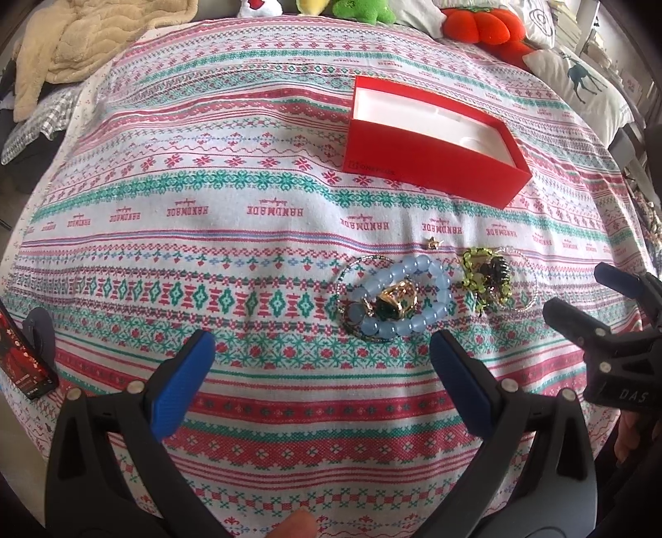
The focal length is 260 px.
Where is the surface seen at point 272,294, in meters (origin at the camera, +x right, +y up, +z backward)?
(-0.031, -0.021, -0.161)

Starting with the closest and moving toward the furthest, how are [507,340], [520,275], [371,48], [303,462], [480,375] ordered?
1. [480,375]
2. [303,462]
3. [507,340]
4. [520,275]
5. [371,48]

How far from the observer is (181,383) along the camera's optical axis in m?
0.074

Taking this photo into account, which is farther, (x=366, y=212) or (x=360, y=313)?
(x=366, y=212)

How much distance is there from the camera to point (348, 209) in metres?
0.200

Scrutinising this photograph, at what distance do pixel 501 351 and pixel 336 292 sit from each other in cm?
14.0

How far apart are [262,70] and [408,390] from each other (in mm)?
368

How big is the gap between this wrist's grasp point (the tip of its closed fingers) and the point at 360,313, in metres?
0.040

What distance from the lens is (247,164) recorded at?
0.630ft

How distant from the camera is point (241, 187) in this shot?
0.179 metres

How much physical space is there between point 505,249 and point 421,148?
121 millimetres

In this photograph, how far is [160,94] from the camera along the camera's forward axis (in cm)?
25.5

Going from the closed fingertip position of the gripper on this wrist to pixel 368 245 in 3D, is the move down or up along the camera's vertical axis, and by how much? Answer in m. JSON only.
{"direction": "up", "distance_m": 0.046}

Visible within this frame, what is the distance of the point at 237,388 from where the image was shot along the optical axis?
0.128 metres

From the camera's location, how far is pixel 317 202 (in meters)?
0.184

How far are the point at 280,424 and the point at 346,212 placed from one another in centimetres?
15.8

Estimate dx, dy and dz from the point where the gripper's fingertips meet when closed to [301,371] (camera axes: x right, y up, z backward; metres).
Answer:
(-0.010, -0.028, -0.006)

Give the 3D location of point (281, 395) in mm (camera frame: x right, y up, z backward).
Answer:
(-21, -75, -128)

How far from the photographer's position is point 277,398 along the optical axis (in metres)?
0.127

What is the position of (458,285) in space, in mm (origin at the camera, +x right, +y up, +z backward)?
(107, -19, -175)

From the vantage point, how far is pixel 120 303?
14.5 cm

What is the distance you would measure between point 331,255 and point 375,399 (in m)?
0.098

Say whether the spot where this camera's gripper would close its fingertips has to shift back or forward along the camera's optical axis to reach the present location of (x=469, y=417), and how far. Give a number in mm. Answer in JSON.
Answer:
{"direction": "back", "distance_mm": 65}

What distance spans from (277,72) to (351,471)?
0.400 meters

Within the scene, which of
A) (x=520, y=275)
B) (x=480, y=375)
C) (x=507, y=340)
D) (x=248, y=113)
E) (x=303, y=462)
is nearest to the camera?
(x=480, y=375)

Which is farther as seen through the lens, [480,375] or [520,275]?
[520,275]

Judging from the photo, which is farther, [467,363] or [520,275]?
[520,275]
